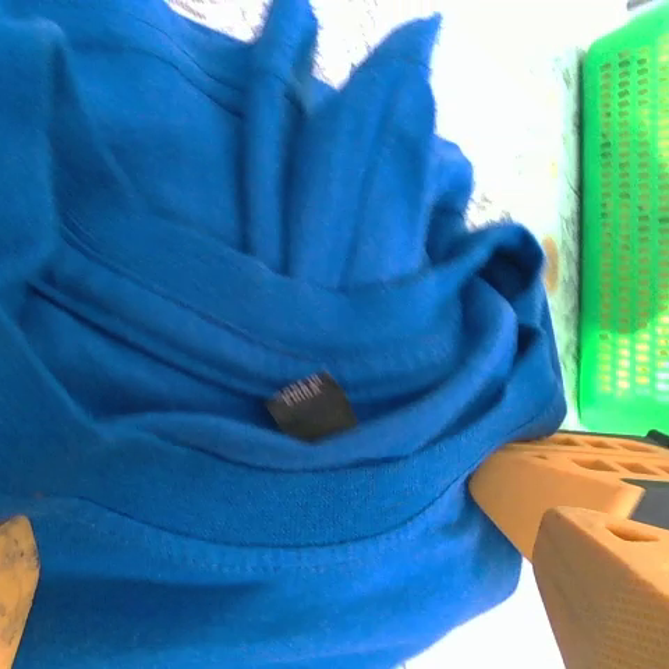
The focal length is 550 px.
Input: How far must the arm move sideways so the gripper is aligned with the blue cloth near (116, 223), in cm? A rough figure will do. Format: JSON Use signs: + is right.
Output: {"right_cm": -3}
